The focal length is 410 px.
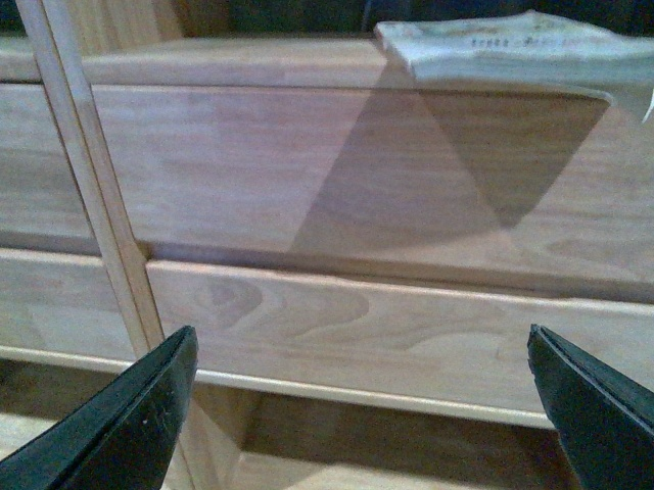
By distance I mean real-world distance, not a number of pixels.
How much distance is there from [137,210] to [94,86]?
10.3cm

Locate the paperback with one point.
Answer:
[501, 46]

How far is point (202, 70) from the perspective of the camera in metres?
0.292

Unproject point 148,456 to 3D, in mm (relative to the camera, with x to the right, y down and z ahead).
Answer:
(-35, 41, 79)

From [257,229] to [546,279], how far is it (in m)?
0.240

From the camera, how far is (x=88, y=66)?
303 mm

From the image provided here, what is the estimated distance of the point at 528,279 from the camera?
1.080 feet

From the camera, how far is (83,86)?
1.003ft

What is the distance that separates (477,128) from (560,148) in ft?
0.188

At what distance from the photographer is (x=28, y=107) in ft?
1.059

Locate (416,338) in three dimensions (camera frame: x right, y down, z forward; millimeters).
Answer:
(84, 83, 382)

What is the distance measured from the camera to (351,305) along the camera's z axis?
37.3 cm

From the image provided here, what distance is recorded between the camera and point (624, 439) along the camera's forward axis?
7.3 centimetres

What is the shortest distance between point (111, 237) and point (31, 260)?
0.113 meters

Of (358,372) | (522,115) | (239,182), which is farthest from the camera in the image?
(358,372)

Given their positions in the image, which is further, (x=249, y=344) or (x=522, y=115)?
(x=249, y=344)

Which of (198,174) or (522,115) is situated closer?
(522,115)

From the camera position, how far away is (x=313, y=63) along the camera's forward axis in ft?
0.909
